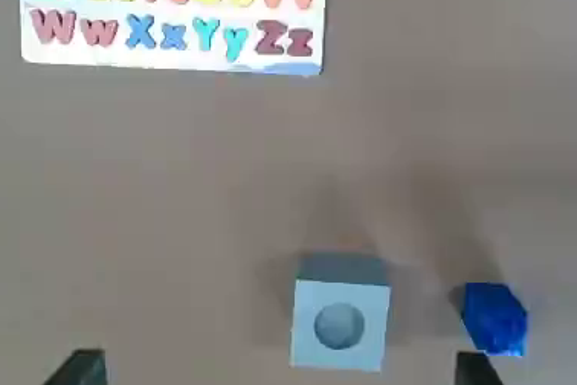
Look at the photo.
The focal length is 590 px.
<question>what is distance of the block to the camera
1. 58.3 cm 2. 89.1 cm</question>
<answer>1.</answer>
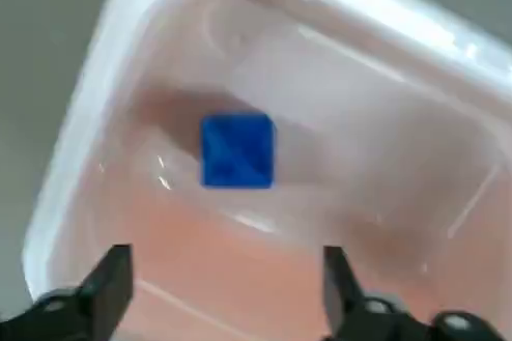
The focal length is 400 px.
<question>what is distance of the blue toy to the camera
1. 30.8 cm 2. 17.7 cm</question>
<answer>1.</answer>
